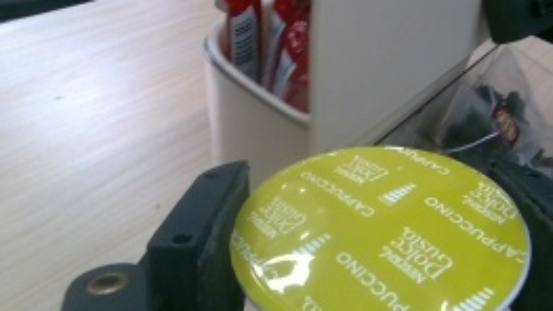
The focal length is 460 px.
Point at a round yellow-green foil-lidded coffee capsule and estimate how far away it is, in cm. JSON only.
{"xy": [381, 234], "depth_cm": 7.3}
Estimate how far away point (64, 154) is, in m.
0.309
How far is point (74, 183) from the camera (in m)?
0.292
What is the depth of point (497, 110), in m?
0.218
